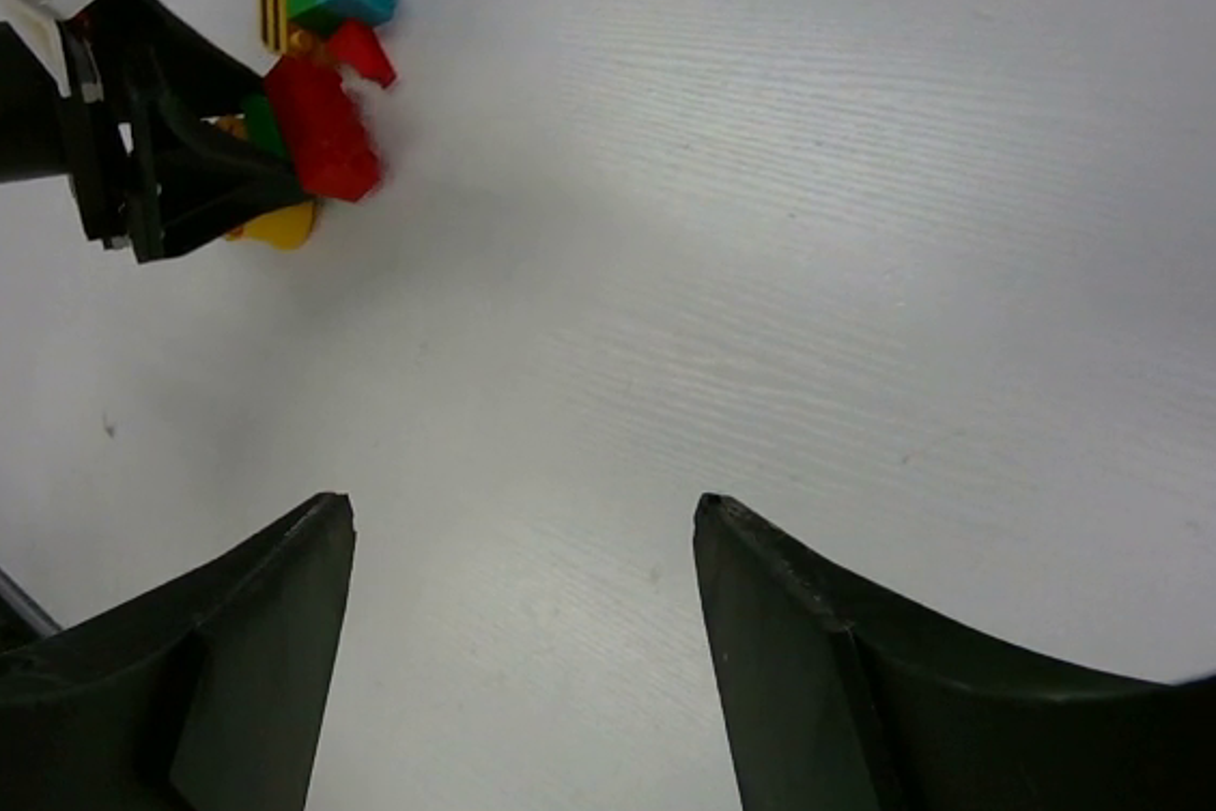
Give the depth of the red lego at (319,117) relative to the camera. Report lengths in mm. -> 379 mm
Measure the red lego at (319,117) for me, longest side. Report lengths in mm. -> 69 mm
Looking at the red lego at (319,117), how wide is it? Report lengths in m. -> 0.04 m
